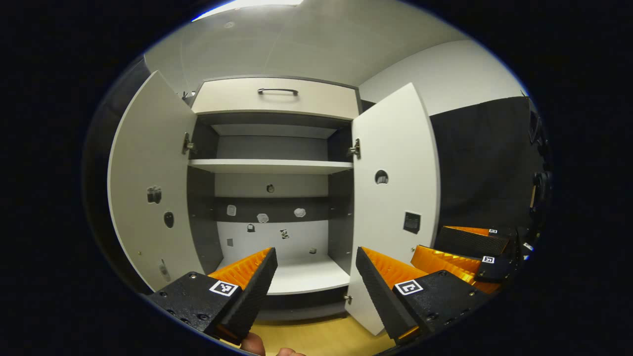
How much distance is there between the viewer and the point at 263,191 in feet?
1.834

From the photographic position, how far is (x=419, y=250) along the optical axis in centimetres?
11.6

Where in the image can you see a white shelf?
(269,166)

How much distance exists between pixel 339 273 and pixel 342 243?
13.8cm

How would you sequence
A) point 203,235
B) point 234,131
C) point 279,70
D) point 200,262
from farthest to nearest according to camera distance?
1. point 279,70
2. point 234,131
3. point 203,235
4. point 200,262

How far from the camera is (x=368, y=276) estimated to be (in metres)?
0.098

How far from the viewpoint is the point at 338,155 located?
55.8 cm

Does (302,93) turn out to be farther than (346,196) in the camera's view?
No

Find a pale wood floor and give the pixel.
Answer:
(316, 336)

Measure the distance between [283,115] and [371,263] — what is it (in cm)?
41.6

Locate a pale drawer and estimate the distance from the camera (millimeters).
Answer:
(274, 96), 361 millimeters

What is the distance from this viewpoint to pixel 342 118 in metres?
0.422

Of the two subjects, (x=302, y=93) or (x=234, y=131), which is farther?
(x=234, y=131)

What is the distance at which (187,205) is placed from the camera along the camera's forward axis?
31.9cm

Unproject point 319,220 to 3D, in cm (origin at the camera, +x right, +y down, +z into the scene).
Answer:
(1.2, 18.5, 61.7)

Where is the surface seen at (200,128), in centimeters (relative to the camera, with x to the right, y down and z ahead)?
(-35.2, -17.8, 36.0)

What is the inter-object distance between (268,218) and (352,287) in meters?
0.407

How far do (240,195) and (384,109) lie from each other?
551 millimetres

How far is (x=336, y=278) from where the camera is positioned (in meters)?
0.439

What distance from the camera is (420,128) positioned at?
8.87 inches

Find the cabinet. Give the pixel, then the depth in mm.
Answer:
(272,198), 567 mm
